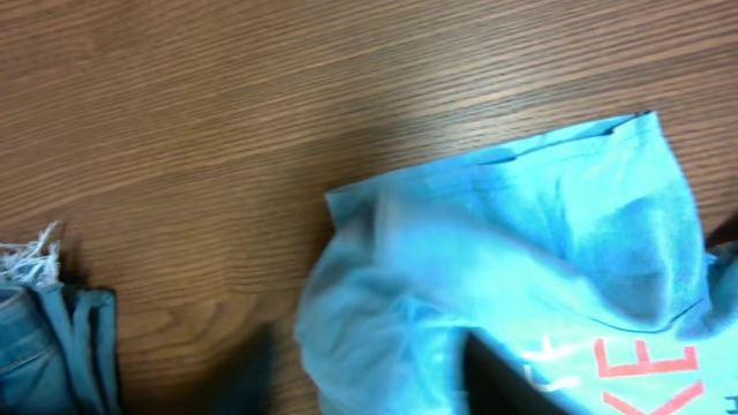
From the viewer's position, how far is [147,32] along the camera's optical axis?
0.771 ft

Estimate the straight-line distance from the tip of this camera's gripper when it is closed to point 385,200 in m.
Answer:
0.14

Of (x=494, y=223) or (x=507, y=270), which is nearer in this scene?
(x=507, y=270)

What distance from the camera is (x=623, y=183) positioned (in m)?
0.21

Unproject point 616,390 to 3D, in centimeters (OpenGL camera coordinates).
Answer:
(15.3, -11.3, -23.0)

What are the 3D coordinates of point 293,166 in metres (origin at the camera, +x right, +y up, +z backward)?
(-0.048, 0.026, -0.236)

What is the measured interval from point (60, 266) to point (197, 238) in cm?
10.9

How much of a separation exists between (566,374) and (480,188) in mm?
128

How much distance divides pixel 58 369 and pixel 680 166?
15.47 inches

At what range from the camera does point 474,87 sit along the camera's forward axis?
0.22 metres

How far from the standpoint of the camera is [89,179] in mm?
253

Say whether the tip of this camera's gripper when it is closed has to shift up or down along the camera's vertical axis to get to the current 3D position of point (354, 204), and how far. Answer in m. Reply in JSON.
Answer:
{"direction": "up", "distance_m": 0.036}

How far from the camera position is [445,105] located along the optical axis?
0.723 ft

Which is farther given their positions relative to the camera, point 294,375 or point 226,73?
point 294,375

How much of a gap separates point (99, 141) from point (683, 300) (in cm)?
37.7

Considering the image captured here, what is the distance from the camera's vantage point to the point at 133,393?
27.1 cm

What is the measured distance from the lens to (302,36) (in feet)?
0.74

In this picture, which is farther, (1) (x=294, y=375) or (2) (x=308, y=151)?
(1) (x=294, y=375)

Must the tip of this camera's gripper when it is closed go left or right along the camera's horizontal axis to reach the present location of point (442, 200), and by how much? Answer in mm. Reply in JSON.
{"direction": "right", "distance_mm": 44}

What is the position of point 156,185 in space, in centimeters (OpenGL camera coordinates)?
(-14.2, 1.6, -24.8)

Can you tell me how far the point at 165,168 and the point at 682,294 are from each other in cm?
32.6

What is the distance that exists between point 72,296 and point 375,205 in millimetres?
209

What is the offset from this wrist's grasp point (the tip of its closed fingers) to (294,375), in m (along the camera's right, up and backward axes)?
(-0.050, -0.080, -0.159)

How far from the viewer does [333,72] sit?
0.23 metres

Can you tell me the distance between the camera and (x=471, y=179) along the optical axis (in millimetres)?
224
